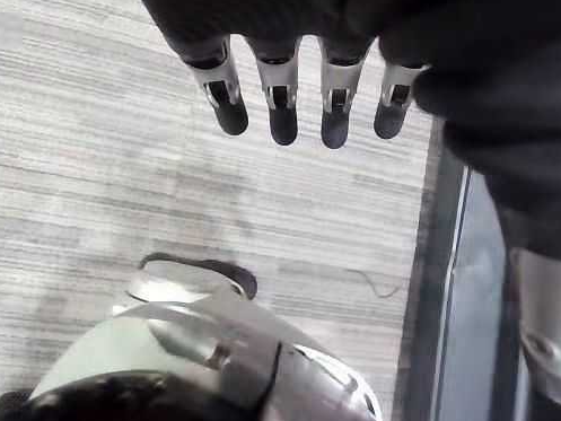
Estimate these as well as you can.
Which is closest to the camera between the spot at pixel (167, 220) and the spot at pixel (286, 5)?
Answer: The spot at pixel (286, 5)
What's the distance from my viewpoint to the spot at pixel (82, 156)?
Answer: 57.1 cm
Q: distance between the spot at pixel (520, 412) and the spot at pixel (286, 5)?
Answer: 64.9 cm
